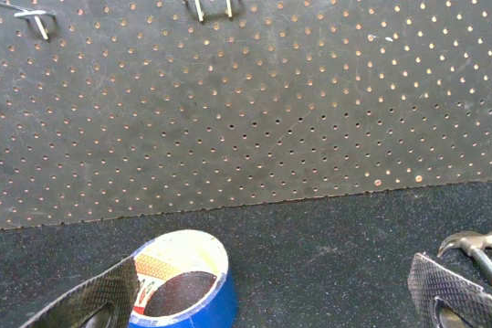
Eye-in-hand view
If the photo were rotated 180 degrees, which side of the blue tape roll at column 212, row 315 would the hammer at column 471, row 241 be on, left or right?
=> left
After turning the picture upside down, would the blue tape roll at column 212, row 315 end up nearer the bottom edge than the hammer at column 471, row 241?
=> no
From the camera's view, to catch the hammer at column 471, row 241 before it topples sideways into the blue tape roll at column 212, row 315, put the support on its right or left side?
=> left
